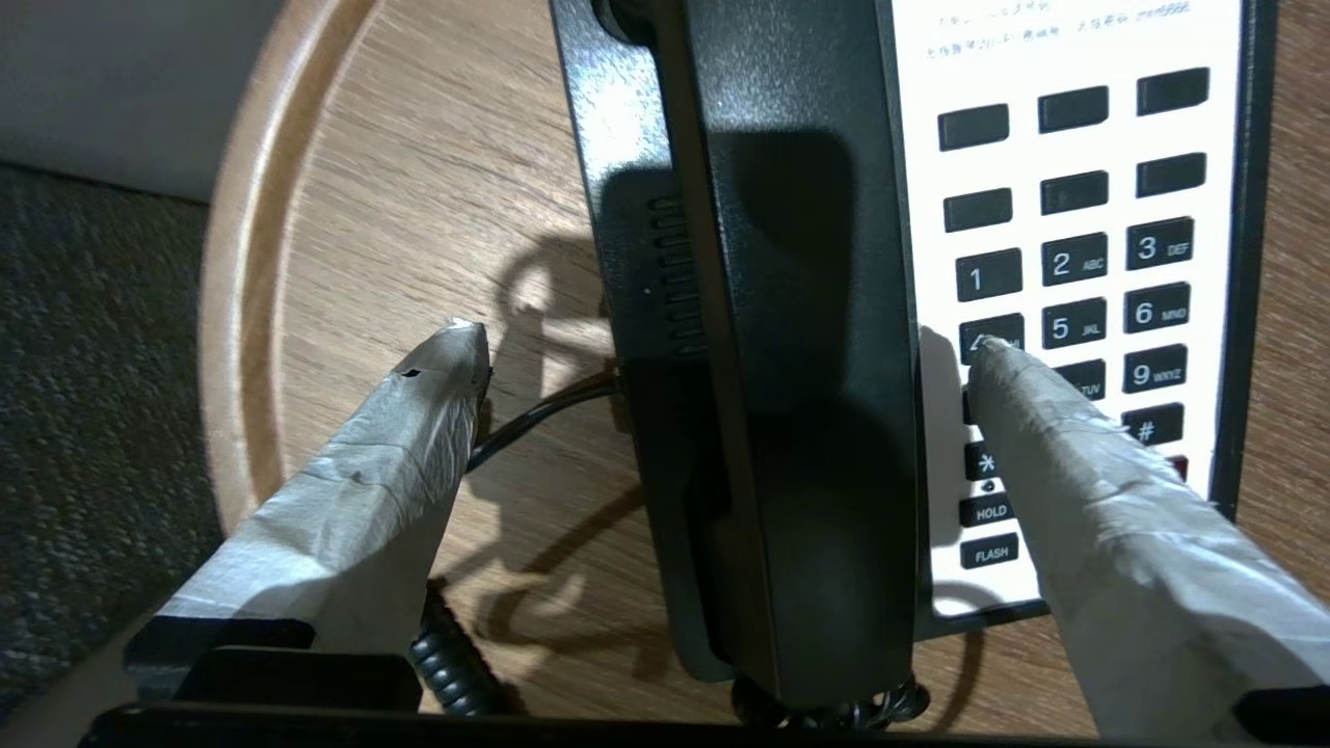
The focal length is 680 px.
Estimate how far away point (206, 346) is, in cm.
18.8
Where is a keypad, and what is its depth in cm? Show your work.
Position in the image: (985, 271)
Edge pixels: (957, 281), (1020, 269)
Size in the image = √((1020 - 957)² + (281 - 269)²) = 64 px
Physical size ≈ 1.4 cm
Depth = focal length · physical size / size in the image = 680 · 1.4 / 64 = 14.9 cm
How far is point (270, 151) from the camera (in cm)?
17.9
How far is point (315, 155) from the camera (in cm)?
18.3
